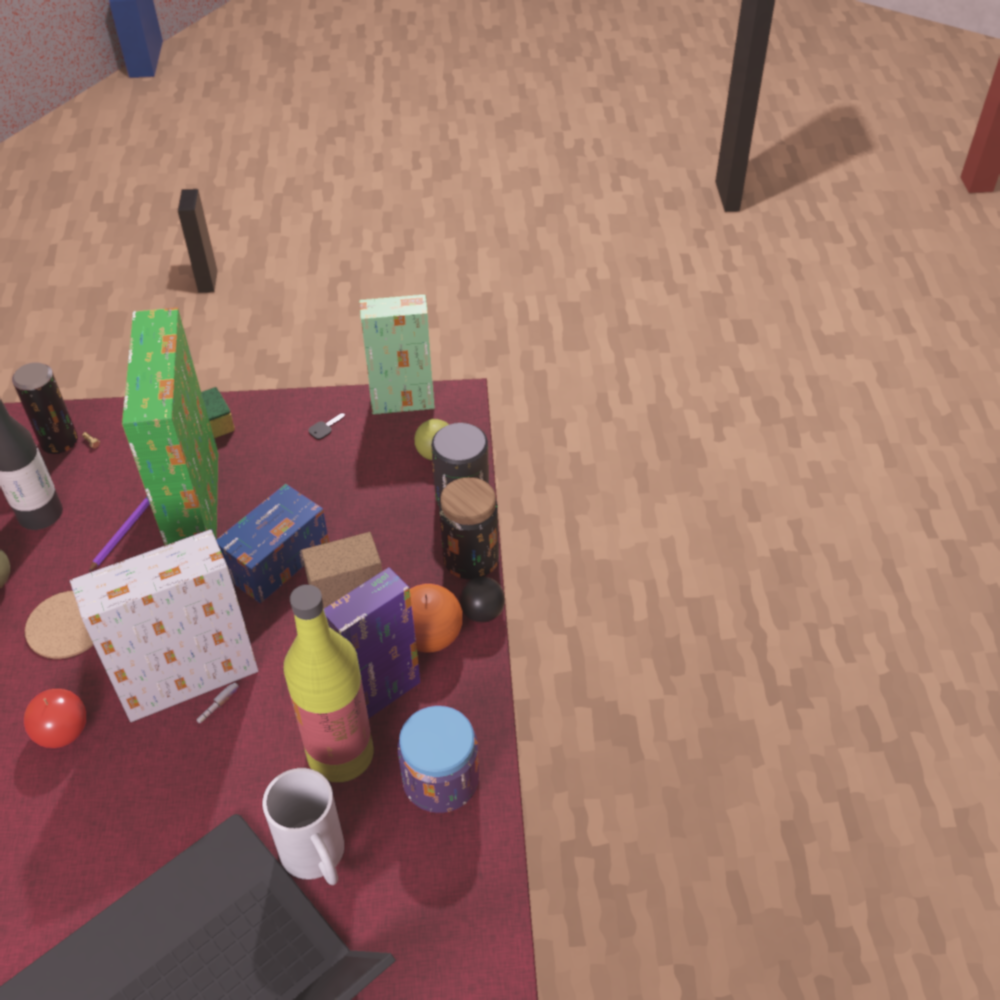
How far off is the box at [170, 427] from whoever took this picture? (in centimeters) Around 137 centimetres.
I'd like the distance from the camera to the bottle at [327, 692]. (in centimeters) Around 122 centimetres.
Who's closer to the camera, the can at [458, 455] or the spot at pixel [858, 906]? The can at [458, 455].
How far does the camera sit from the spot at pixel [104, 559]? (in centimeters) Around 157 centimetres.
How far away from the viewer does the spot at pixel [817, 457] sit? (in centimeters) Around 287 centimetres.
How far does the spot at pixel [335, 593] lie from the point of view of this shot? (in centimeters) Around 146 centimetres.
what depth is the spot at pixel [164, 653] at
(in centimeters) Around 135 centimetres.
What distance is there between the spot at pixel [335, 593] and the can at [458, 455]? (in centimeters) Around 24 centimetres.
